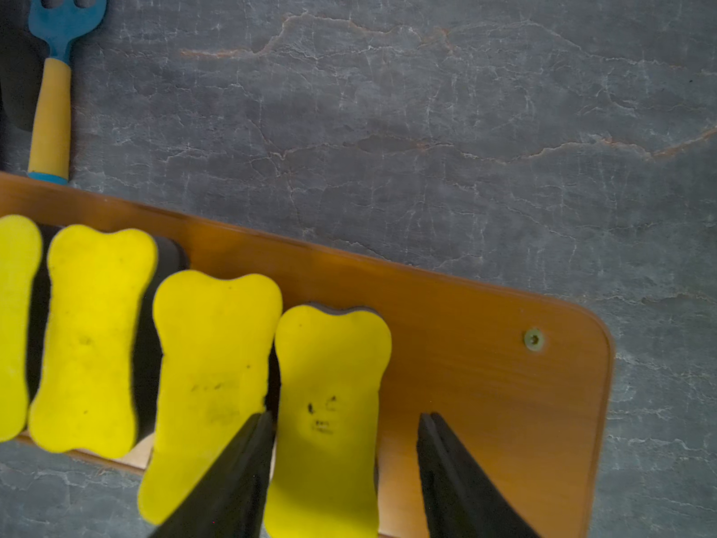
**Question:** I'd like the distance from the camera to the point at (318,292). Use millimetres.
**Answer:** ~118 mm

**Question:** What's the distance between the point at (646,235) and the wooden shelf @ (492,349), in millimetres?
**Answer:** ~256 mm

